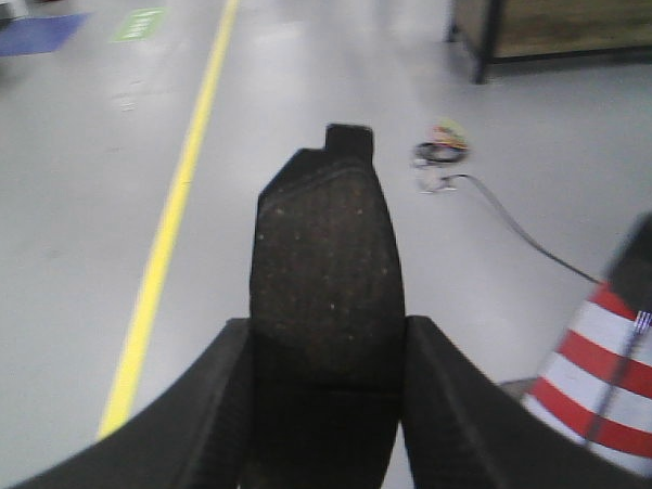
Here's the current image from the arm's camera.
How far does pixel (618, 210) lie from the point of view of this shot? Depth: 181.8 cm.
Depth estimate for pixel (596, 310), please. The camera is 90.7 cm from pixel (596, 310).
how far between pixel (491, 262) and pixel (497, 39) Roughly 135.4 cm in a straight line.
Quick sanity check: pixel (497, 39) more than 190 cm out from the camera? Yes
